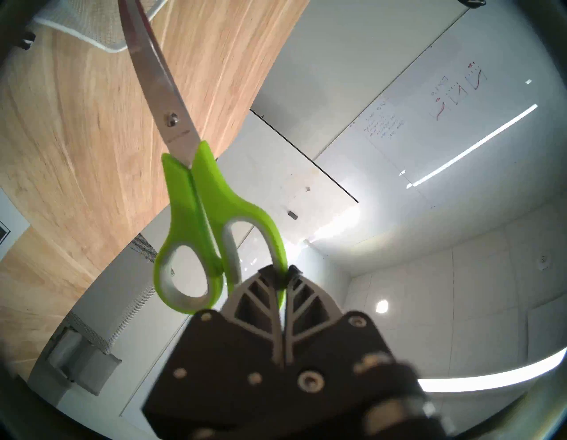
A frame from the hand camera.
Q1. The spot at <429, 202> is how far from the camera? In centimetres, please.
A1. 208 cm or so.

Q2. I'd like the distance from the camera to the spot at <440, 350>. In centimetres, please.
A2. Approximately 161 cm.

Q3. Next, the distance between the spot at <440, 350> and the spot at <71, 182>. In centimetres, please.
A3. Approximately 253 cm.

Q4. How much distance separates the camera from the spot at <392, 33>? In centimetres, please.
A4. Somewhere near 133 cm.

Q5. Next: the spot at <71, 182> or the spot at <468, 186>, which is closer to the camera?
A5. The spot at <71, 182>.

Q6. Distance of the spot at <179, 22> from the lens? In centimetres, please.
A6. The spot at <179, 22> sits about 25 cm away.

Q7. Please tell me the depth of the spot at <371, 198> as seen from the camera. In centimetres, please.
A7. Its depth is about 237 cm.

